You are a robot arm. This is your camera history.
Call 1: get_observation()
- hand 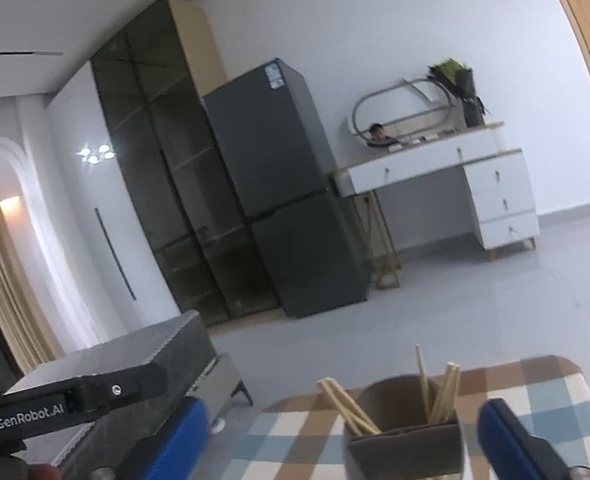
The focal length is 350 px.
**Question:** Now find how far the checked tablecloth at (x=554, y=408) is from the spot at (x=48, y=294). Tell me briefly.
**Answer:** That's roughly 4.10 m.

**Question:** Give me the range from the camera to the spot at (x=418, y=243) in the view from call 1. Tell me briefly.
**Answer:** Close to 2.25 m.

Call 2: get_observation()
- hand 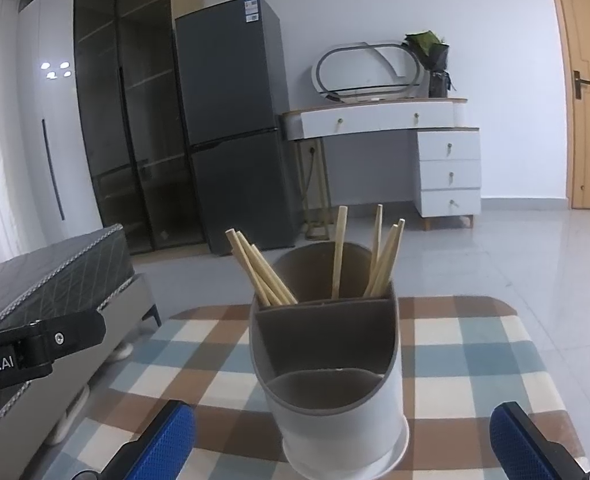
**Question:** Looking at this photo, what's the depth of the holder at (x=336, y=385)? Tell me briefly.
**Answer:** About 0.23 m.

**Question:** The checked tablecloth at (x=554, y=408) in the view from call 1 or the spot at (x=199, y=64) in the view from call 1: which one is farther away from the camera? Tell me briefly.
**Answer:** It would be the spot at (x=199, y=64) in the view from call 1.

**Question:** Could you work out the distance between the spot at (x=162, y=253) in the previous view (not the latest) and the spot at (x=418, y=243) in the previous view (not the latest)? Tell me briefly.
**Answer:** I'd say 1.73 m.

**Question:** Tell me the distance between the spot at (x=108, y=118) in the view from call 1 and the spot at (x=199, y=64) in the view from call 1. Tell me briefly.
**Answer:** About 0.75 m.

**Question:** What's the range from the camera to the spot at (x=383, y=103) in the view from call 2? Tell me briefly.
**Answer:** Roughly 1.63 m from the viewpoint.

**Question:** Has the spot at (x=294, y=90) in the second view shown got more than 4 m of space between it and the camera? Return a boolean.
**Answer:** false

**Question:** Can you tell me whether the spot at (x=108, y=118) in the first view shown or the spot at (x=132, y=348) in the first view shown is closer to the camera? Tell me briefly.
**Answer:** Going with the spot at (x=132, y=348) in the first view shown.

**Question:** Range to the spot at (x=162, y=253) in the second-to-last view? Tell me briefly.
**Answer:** It's roughly 2.32 m from the lens.

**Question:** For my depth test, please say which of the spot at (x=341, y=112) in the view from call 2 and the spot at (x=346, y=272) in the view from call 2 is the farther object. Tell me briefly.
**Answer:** Looks like the spot at (x=341, y=112) in the view from call 2.

